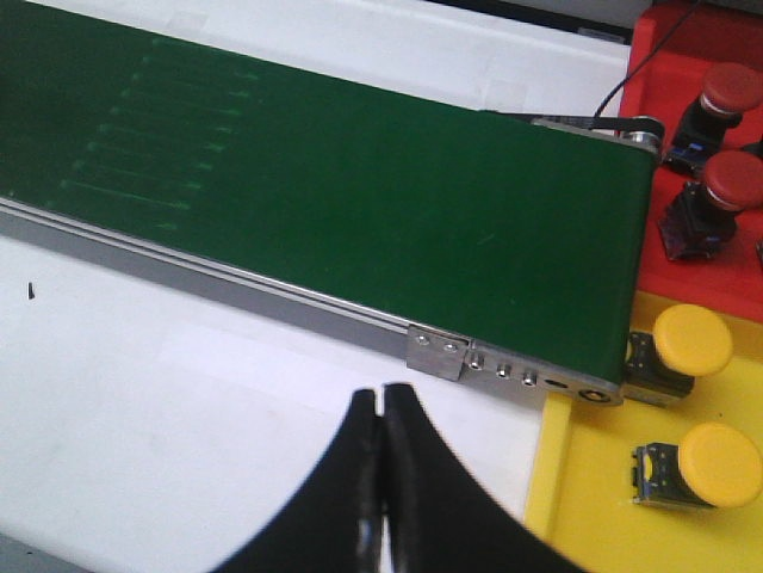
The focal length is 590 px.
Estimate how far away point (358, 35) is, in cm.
49.9
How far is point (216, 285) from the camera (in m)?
0.400
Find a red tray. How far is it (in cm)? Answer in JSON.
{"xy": [724, 283], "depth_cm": 39.1}
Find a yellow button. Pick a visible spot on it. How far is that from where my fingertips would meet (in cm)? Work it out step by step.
Where the fingertips would meet: at (392, 434), depth ≈ 11.7 cm
Yellow button: at (719, 460), depth ≈ 27.0 cm
Ahead = object depth − fingertip depth = 27.0 − 11.7 = 15.3 cm
Right of the fingertips ≈ 15.3 cm
Down from the fingertips ≈ 5.3 cm
Straight-line distance = √(ahead² + right² + down²) = √(15.3² + 15.3² + 5.3²) = 22.3 cm
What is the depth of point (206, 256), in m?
0.331
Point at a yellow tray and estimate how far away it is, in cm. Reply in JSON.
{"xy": [581, 510], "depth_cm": 33.3}
